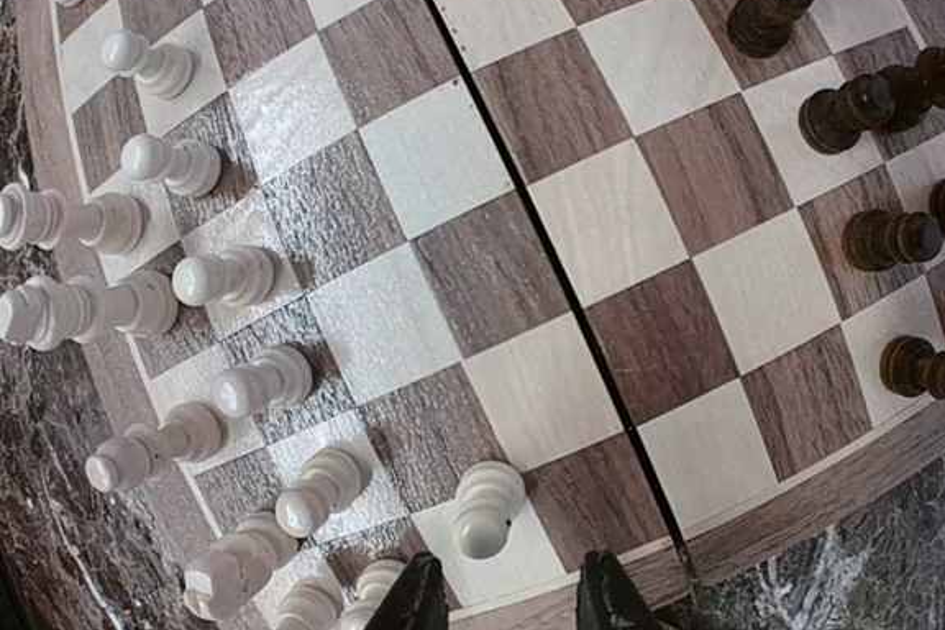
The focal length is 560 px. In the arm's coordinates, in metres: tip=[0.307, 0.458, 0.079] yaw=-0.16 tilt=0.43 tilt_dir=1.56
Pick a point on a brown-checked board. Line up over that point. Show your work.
Brown-checked board: at (543, 389)
Spot straight below the gripper: (521, 511)
Gap right in the picture ≈ 0.005 m
Gap up in the picture ≈ 0.029 m
Picture right, in the arm's axes = (cos(yaw), sin(yaw)) = (cos(-0.16), sin(-0.16)) = (0.987, -0.159)
Picture up, in the arm's axes = (-sin(yaw), cos(yaw)) = (0.159, 0.987)
Move = gap right × picture right + gap up × picture up = 0.005 × (0.987, -0.159) + 0.029 × (0.159, 0.987) = (0.010, 0.028) m
New position = tip + move = (0.307, 0.458) + (0.010, 0.028) = (0.317, 0.486) m
Distance to move = √(0.010² + 0.028²) = 0.030 m
Lined up before the move (within 0.02 m)? 0.030 ≥ 0.02, so no
